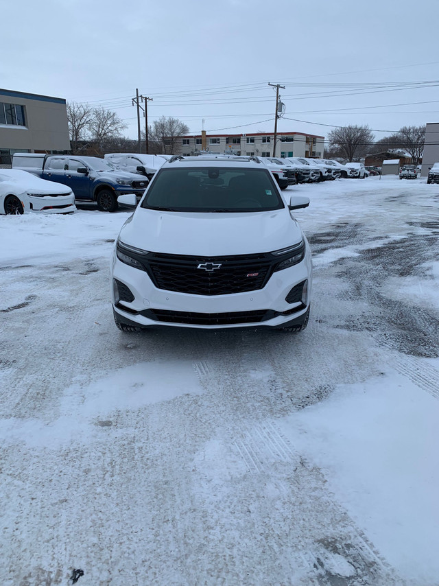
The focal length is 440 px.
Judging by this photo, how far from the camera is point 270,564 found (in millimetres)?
1965

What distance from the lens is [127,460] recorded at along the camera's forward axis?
8.61 feet

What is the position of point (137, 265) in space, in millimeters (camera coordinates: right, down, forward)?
(-704, -233, 3750)

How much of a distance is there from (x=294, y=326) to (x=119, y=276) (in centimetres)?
163

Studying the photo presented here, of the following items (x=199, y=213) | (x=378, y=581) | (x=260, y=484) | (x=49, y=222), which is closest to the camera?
(x=378, y=581)

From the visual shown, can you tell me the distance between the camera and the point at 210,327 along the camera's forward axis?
361cm

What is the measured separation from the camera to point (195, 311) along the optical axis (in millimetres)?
3562

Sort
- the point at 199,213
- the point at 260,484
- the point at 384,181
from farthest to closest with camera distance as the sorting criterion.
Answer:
the point at 384,181
the point at 199,213
the point at 260,484

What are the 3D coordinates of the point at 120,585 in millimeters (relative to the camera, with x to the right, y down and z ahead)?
(-420, 1239, 1850)

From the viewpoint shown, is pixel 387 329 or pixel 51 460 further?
pixel 387 329

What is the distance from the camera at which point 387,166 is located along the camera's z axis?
6650cm

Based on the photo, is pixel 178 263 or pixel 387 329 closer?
pixel 178 263

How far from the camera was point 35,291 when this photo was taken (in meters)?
5.94

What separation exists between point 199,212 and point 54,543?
10.8 ft

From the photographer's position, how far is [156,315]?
3.69 m

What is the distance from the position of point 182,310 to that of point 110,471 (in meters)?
1.42

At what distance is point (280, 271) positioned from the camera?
372cm

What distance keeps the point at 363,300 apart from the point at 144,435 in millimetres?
3749

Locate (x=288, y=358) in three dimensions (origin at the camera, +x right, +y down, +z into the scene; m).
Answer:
(0.63, 0.59, 3.97)

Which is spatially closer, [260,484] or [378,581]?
[378,581]

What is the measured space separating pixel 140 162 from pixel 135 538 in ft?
65.8

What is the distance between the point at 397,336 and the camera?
4461mm

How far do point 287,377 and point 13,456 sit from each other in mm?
2073
